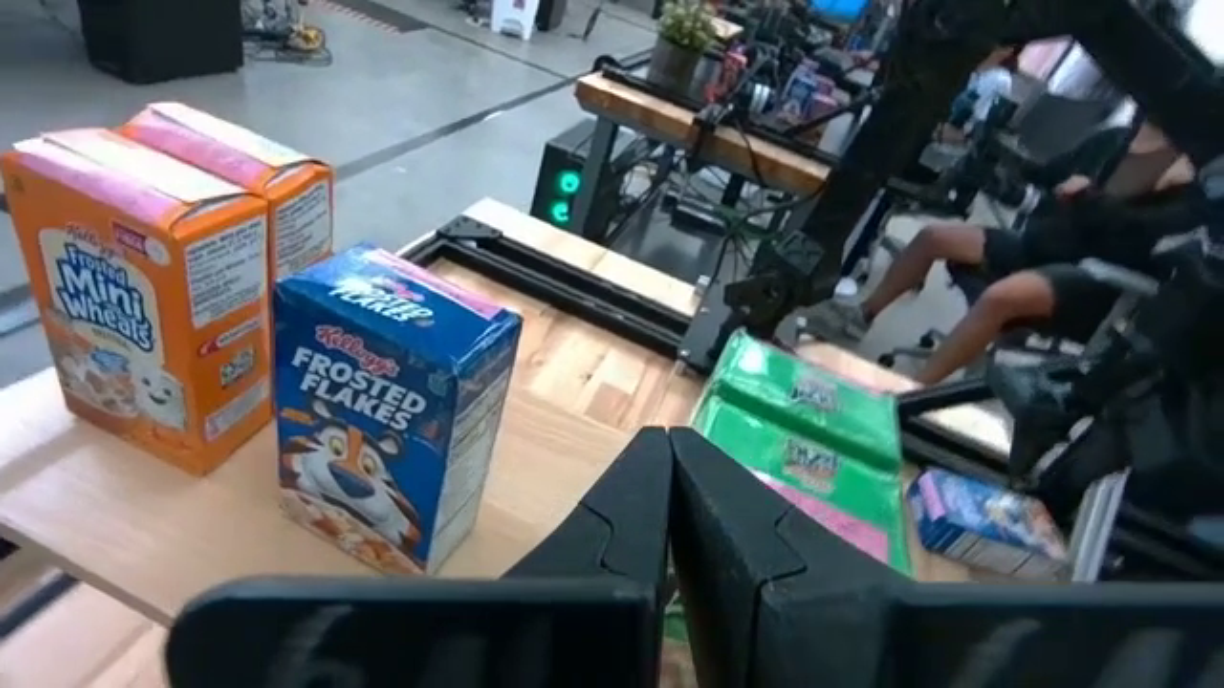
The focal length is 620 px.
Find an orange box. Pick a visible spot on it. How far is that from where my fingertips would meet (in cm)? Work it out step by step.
Where the fingertips would meet: pixel (673, 457), depth ≈ 11.0 cm
Orange box: pixel (142, 232), depth ≈ 20.6 cm
Forward = object depth − fingertip depth = 20.6 − 11.0 = 9.6 cm
Right of the fingertips ≈ -16.9 cm
Down from the fingertips ≈ -5.9 cm
Straight-line distance = √(forward² + right² + down²) = √(9.6² + (-16.9)² + (-5.9)²) = 20.3 cm
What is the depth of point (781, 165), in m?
1.643
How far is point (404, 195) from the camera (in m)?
2.586
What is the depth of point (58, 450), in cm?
26.3
